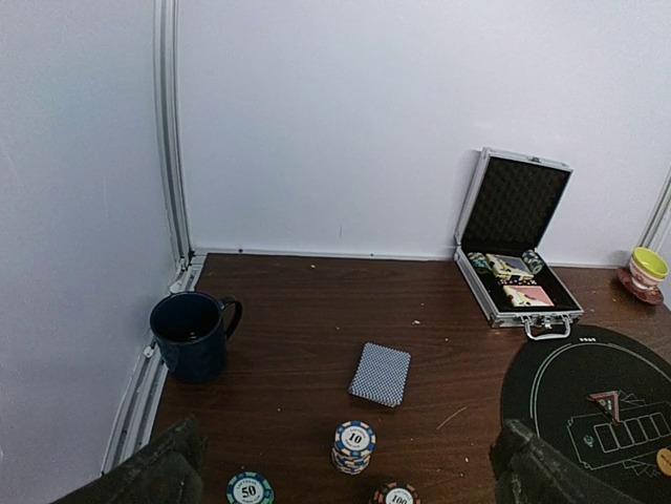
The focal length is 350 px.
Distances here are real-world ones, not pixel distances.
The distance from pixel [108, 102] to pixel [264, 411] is seventeen inches.
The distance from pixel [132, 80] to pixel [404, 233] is twenty-two inches.
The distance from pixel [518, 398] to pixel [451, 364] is four inches.
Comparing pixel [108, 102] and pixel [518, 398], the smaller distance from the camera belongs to pixel [108, 102].
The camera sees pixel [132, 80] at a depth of fifteen inches.
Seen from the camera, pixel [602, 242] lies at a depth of thirty inches.
